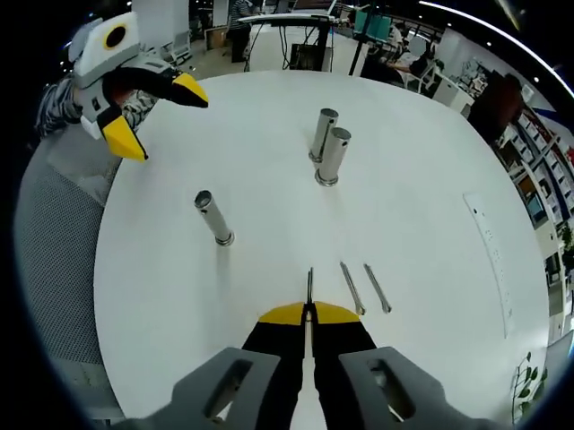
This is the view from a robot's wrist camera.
How far away does the thin cotter pin seen at x=309, y=285 sit from the point where this was shot?

About 15 centimeters

Am I right that pixel x=203, y=220 is closer to the camera than pixel x=192, y=128, or not?

Yes

7 centimeters — is pixel x=398, y=333 closer than that to the camera?

No

Work out how far pixel x=331, y=76 is from the camera's viewpoint.

About 40 centimeters

